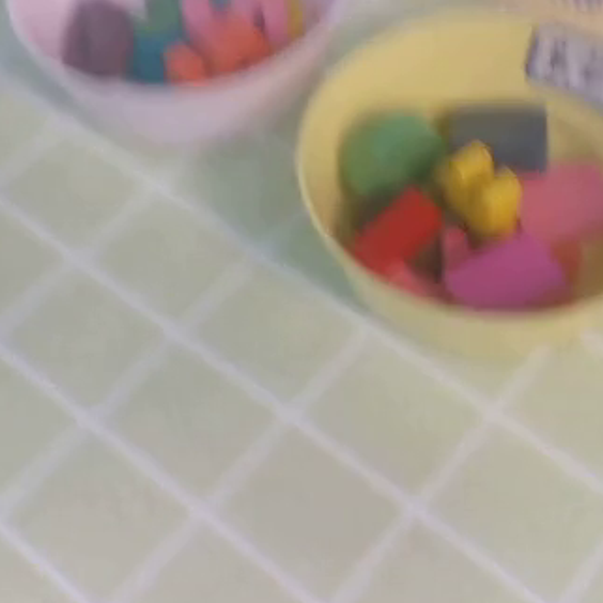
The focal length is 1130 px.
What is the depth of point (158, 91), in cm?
40.7
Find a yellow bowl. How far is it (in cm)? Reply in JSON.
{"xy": [446, 61], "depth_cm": 38.8}
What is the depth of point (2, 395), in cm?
35.8
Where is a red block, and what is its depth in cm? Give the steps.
Position in the image: (408, 226)
Edges: (381, 215), (416, 254)
Span in pixels = sqrt((416 - 381)**2 + (254 - 215)**2) = 52 px
Real span ~ 1.7 cm
Depth = focal length * real span / span in pixels = 1130 * 1.7 / 52 = 36.9 cm
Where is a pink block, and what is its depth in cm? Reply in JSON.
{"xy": [570, 201], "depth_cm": 37.0}
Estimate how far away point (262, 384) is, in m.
0.355
